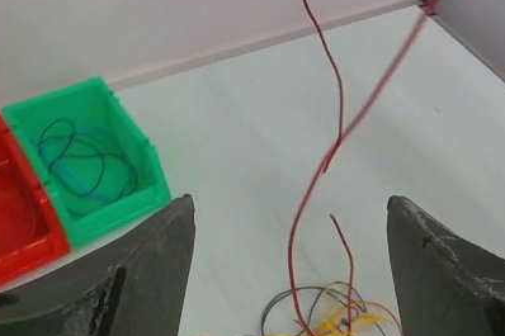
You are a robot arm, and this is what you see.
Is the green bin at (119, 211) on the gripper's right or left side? left
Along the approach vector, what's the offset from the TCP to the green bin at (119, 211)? ~21.8 cm
